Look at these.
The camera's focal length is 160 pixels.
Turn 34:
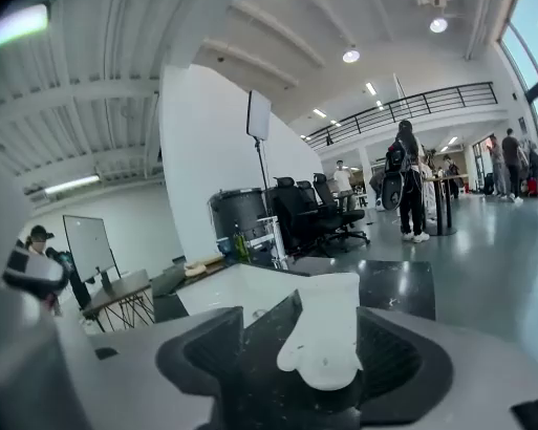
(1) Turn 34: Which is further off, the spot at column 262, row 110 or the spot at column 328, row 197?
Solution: spot at column 328, row 197
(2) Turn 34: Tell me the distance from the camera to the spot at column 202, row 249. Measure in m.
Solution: 1.40
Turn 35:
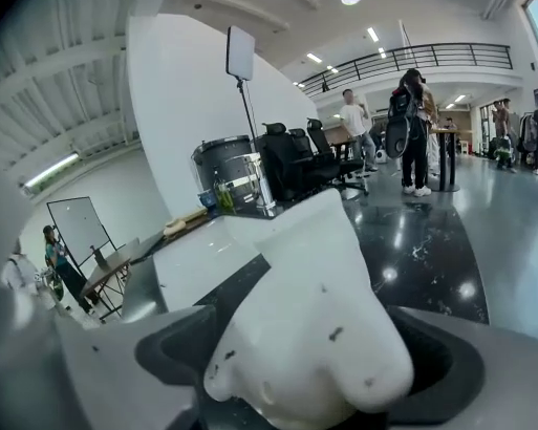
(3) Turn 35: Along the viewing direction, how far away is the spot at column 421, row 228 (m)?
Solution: 0.18
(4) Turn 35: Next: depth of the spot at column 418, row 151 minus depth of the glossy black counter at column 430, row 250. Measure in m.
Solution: 1.09
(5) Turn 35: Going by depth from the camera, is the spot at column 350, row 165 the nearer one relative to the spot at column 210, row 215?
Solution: no
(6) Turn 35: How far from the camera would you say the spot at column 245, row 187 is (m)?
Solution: 0.54
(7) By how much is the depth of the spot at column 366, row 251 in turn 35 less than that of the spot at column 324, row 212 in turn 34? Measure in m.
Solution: 1.84
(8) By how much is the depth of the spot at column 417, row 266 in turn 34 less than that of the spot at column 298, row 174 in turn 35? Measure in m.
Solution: 1.44
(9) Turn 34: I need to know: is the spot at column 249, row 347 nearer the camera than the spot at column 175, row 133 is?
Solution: yes
